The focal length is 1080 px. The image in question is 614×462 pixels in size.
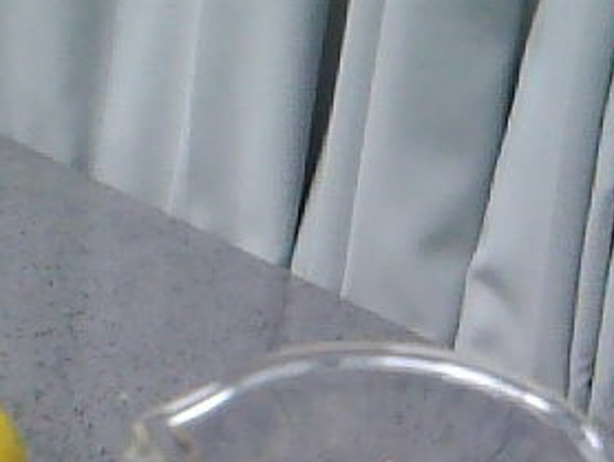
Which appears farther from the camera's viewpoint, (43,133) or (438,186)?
(43,133)

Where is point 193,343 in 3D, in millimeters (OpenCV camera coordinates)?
(-61, 61, 582)

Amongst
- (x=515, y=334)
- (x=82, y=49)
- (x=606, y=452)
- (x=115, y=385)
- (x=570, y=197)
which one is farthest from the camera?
(x=82, y=49)

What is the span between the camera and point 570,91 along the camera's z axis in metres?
0.556

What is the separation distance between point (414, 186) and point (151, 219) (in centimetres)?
19.8

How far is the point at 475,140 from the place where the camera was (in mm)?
623

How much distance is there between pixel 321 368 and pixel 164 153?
660 mm

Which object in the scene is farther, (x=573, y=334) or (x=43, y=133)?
(x=43, y=133)

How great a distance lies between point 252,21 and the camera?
68.1 cm

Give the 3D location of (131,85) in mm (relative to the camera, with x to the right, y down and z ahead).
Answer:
(-122, -101, 777)

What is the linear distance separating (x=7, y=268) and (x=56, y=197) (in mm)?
124

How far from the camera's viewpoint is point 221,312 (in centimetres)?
62.4

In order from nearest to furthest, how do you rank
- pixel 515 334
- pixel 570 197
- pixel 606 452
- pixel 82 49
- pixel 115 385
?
pixel 606 452
pixel 115 385
pixel 570 197
pixel 515 334
pixel 82 49

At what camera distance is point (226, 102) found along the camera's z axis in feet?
2.323

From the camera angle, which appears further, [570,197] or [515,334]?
[515,334]

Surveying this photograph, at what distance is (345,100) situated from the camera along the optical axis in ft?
2.139

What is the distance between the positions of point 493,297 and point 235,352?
0.155 m

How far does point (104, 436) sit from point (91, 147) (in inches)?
14.71

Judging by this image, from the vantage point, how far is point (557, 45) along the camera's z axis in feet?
1.849

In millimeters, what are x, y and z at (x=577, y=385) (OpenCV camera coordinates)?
(151, 86, 593)

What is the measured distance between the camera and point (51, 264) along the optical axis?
0.641 meters

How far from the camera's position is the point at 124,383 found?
52.9 cm

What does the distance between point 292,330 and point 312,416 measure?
1.662 ft
